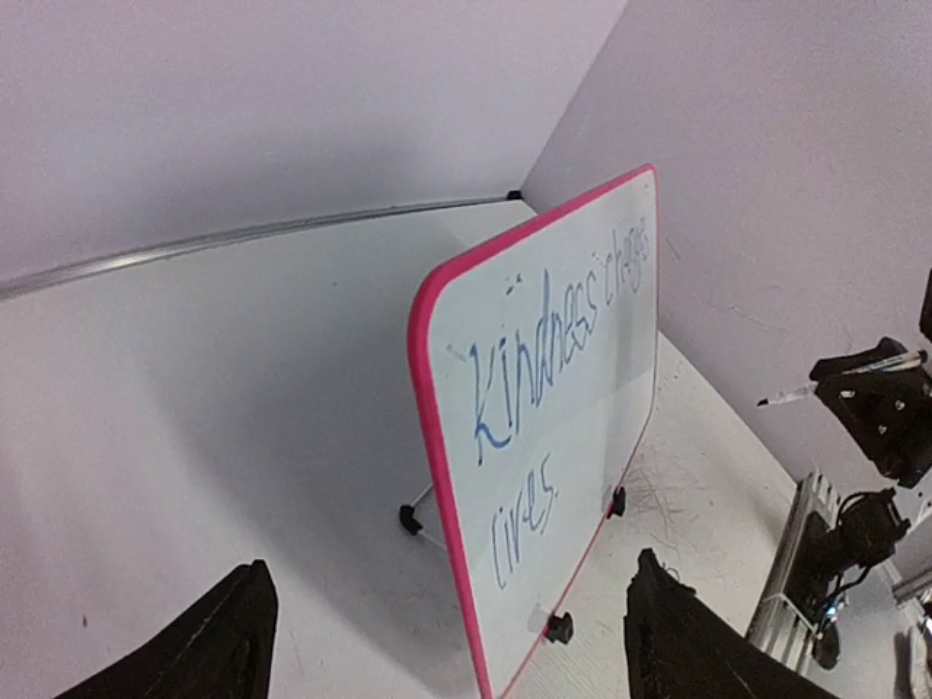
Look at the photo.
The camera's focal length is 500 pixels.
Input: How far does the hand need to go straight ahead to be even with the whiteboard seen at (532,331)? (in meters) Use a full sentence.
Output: Along where the gripper points, the separation between its tips and the whiteboard seen at (532,331) is 0.151 meters.
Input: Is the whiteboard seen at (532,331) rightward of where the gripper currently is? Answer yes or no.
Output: Yes
